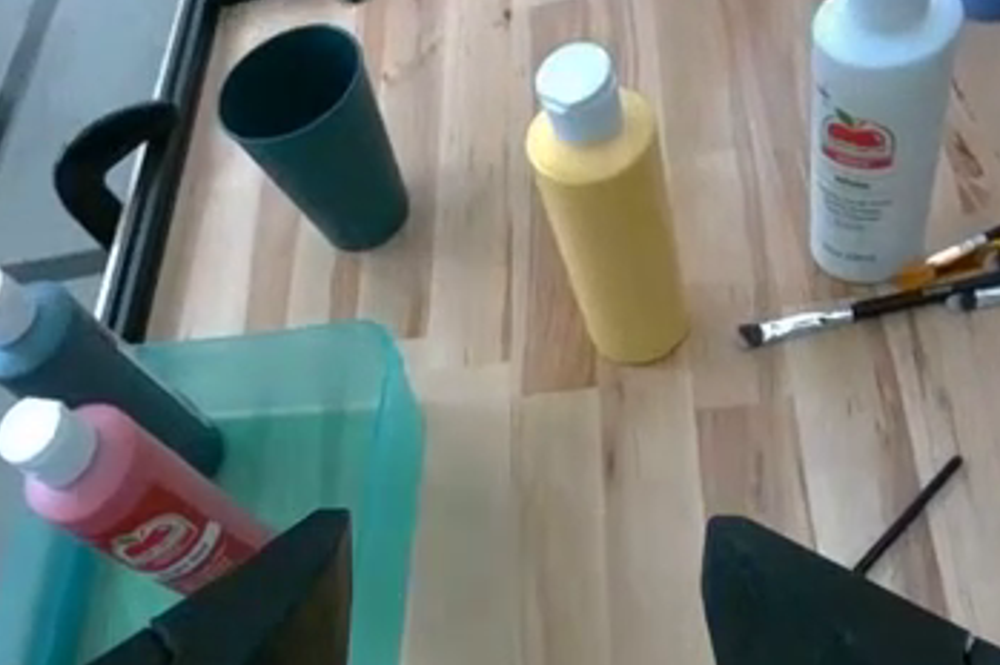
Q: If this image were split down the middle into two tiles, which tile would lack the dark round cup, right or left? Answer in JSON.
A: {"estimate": "right"}
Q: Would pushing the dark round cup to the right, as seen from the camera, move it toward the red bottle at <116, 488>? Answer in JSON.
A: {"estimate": "no"}
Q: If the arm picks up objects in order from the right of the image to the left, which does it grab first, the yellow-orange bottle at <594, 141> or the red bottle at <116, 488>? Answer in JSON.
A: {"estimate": "the yellow-orange bottle"}
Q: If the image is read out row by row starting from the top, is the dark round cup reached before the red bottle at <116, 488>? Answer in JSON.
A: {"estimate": "yes"}
